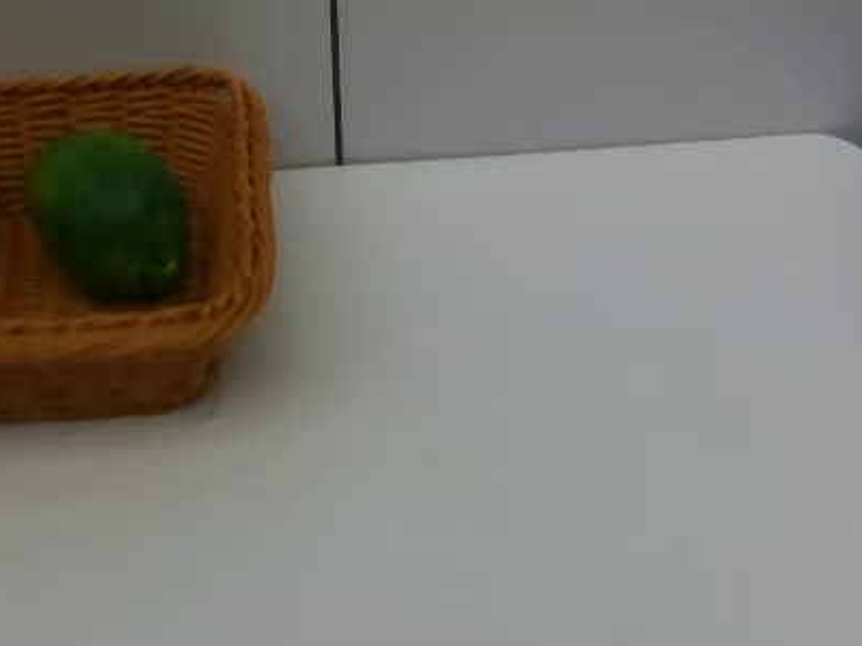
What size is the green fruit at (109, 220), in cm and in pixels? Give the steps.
Physical size ≈ 7.3 cm
Opposite edges: (109, 130), (109, 299)
Size in pixels = 299 − 130 = 169 px
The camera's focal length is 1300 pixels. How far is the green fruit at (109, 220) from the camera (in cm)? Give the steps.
Depth = focal length × physical size / size in pixels = 1300 × 7.3 / 169 = 56.2 cm
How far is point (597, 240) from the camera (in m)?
0.63
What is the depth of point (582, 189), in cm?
66.3
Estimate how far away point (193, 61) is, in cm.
64.2
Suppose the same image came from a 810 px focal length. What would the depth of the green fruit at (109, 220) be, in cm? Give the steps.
Depth = focal length × physical size / size in pixels = 810 × 7.3 / 169 = 35.0 cm
